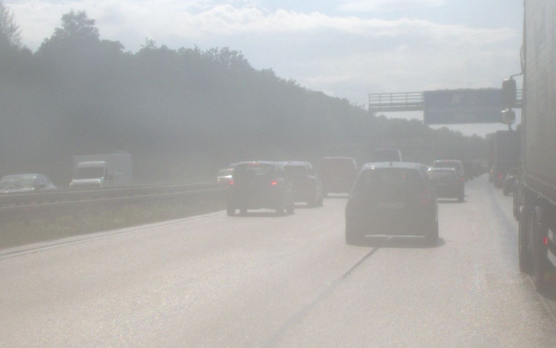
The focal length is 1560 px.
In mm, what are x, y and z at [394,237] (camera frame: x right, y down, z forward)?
(2344, 1269, 31378)

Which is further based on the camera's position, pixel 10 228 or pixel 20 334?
pixel 10 228

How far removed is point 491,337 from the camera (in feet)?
44.3

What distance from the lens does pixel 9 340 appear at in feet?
44.2

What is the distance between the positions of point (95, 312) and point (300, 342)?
11.1 ft

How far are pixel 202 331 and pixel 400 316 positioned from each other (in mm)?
2614

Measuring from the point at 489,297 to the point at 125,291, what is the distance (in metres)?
4.25

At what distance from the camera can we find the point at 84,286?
744 inches

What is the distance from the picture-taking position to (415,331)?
13.7m

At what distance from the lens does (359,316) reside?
15.2 metres

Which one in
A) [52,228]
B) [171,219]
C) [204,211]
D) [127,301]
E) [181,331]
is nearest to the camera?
[181,331]

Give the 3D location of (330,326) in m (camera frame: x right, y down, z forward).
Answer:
(0.48, 1.41, 14.47)

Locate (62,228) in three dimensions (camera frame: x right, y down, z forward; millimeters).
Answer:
(-4369, 1093, 31553)

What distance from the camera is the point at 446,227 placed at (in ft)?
95.9

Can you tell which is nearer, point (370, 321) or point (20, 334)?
point (20, 334)

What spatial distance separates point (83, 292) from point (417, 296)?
3853 mm

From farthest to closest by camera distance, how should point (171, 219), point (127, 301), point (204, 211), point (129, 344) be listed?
point (204, 211)
point (171, 219)
point (127, 301)
point (129, 344)

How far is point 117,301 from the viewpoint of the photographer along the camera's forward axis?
1691 centimetres

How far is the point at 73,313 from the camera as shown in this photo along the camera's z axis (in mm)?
15803

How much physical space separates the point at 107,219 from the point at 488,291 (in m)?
18.6

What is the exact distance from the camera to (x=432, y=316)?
15.7 meters

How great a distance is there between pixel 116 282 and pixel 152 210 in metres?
20.6
